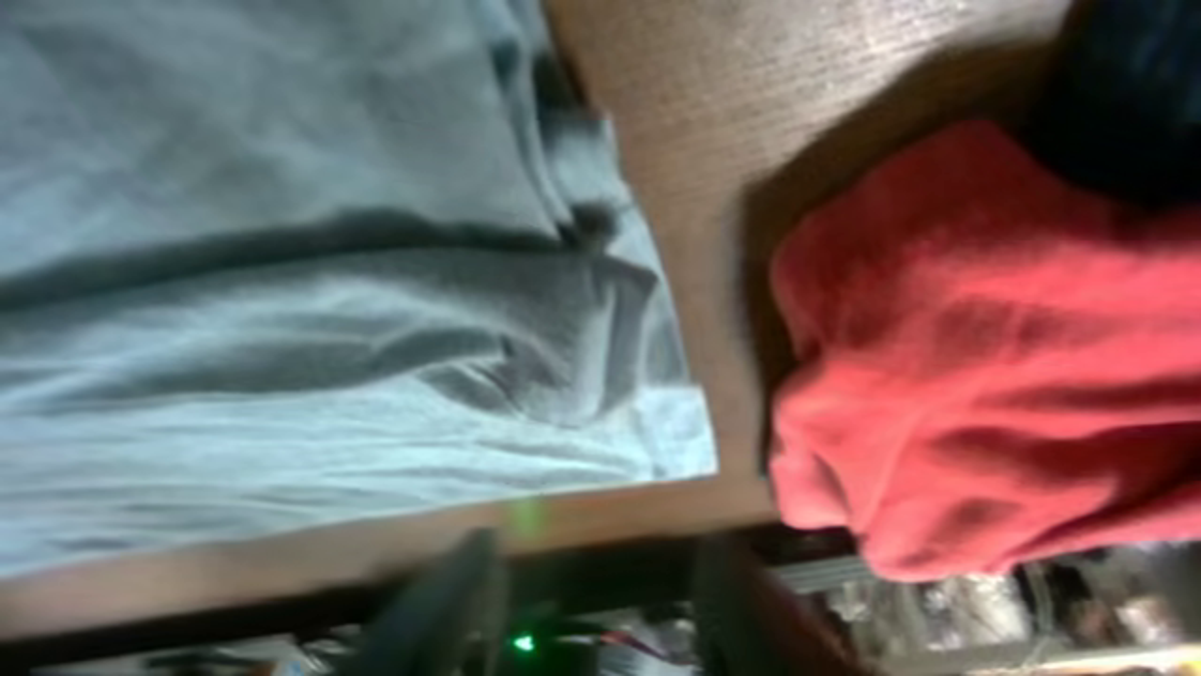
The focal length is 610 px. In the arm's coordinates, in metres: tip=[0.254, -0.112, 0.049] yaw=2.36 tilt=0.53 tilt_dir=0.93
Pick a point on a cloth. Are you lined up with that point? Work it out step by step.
Cloth: pixel (989, 293)
Where the gripper would land: (572, 270)
Error right in the picture ≈ 0.070 m
Error up in the picture ≈ 0.019 m (measured in the arm's xy plane; from this camera angle, the point appears below the landing spot)
Picture right, in the arm's axes = (cos(yaw), sin(yaw)) = (cos(2.36), sin(2.36)) = (-0.710, 0.704)
Picture up, in the arm's axes = (-sin(yaw), cos(yaw)) = (-0.704, -0.710)
Move = error right * picture right + error up * picture up = 0.070 * (-0.710, 0.704) + 0.019 * (-0.704, -0.710) = (-0.063, 0.036) m
Target = tip + move = (0.254, -0.112) + (-0.063, 0.036) = (0.191, -0.076) m
Length of the move = sqrt((-0.063)^2 + 0.036^2) = 0.073 m
Lined up (within 0.02 m)? 0.073 >= 0.02, so no
